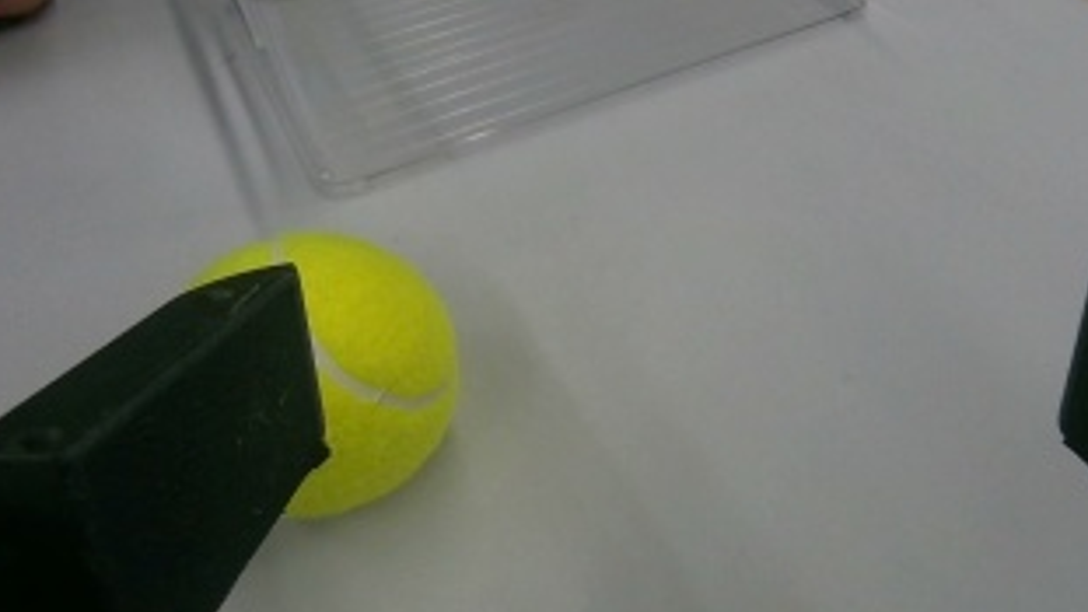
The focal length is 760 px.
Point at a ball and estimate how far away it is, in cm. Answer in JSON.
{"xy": [355, 368], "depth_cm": 15.7}
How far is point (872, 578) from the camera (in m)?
0.187
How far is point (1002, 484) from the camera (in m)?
0.204
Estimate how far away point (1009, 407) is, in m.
0.219
